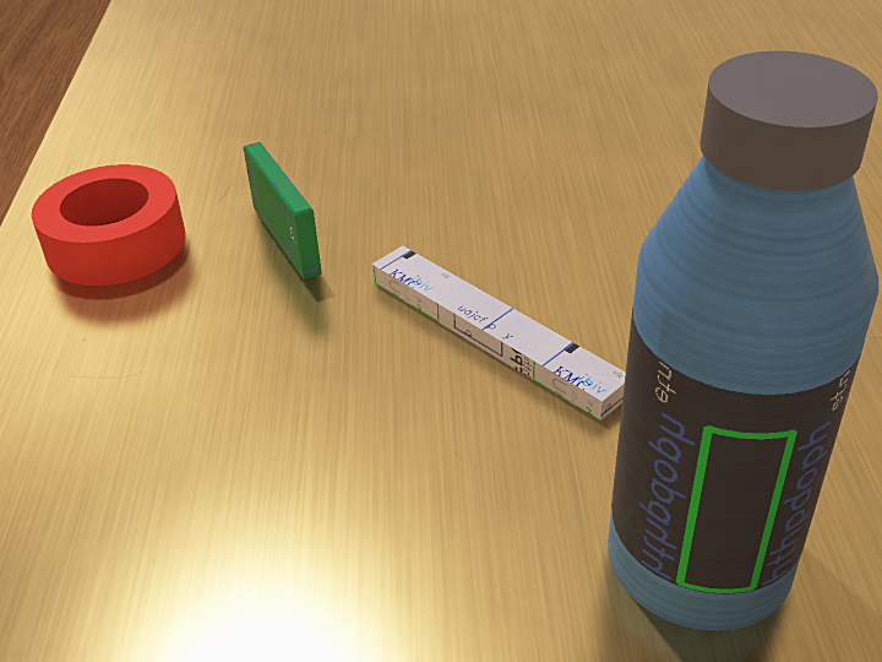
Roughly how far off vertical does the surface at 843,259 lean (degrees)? 23
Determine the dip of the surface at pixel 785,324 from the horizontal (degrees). 67
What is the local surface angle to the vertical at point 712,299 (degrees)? 23
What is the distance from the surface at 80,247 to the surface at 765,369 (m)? 0.252
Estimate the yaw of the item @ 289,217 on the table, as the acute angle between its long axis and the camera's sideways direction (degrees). 63
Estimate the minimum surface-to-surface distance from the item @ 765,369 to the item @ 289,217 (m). 0.144
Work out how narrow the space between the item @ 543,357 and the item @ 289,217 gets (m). 0.019
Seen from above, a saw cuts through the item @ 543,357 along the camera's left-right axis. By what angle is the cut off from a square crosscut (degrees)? 44
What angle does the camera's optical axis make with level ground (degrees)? 40
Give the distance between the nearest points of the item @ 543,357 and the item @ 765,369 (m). 0.030
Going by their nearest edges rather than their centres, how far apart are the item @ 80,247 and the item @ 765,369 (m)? 0.193
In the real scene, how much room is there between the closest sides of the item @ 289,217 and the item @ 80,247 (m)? 0.028
